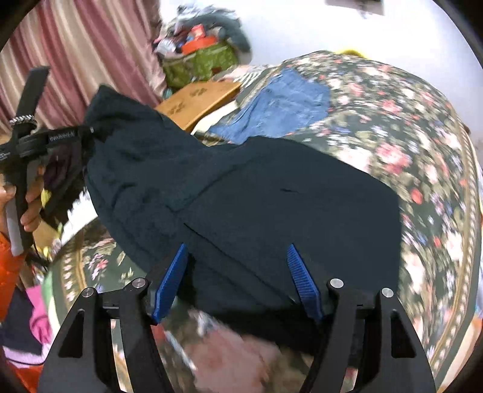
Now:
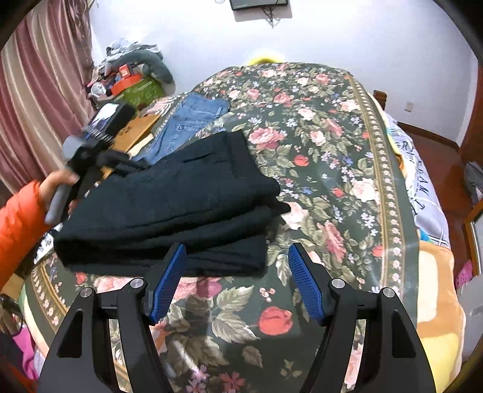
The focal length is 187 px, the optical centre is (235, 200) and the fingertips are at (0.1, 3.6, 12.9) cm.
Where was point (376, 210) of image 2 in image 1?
[457, 272]
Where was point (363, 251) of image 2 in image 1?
[438, 311]
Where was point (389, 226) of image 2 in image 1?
[461, 292]
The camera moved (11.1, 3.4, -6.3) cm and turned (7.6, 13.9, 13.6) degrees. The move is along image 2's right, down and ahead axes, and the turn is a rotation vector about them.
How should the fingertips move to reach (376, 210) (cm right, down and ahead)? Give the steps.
In image 1: (457, 272)
Lens distortion: too large to triangulate
Estimated depth ≈ 24.7 cm
Right of the camera ≈ 23.4 cm
Down from the camera ≈ 1.7 cm
From the fingertips = (right, down, depth) - fingertips = (23.4, 1.7, 24.7) - (0.1, 3.6, 12.9) = (23.3, -1.9, 11.8) cm
Between the fingers? no
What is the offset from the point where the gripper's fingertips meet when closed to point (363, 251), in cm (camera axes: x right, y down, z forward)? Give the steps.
In image 1: (438, 311)
Lens distortion: too large to triangulate
Estimated depth ≈ 22.0 cm
Right of the camera ≈ 18.6 cm
Down from the camera ≈ 7.4 cm
From the fingertips = (right, down, depth) - fingertips = (18.6, 7.4, 22.0) - (0.1, 3.6, 12.9) = (18.5, 3.8, 9.1) cm
Between the fingers? no
